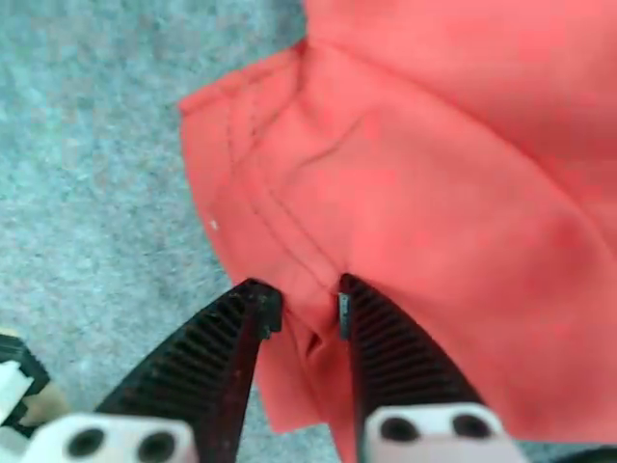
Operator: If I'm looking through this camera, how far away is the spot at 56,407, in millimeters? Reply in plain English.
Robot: In camera coordinates, the spot at 56,407 has a depth of 151 mm.
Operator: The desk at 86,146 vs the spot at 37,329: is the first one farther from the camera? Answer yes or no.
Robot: No
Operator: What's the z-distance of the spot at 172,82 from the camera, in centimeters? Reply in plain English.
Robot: The distance between the lens and the spot at 172,82 is 9.4 cm.
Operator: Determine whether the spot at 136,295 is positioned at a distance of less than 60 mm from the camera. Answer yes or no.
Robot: No
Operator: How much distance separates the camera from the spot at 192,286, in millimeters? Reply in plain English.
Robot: In this image, the depth of the spot at 192,286 is roughly 121 mm.
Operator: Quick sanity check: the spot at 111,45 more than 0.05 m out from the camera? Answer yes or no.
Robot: Yes
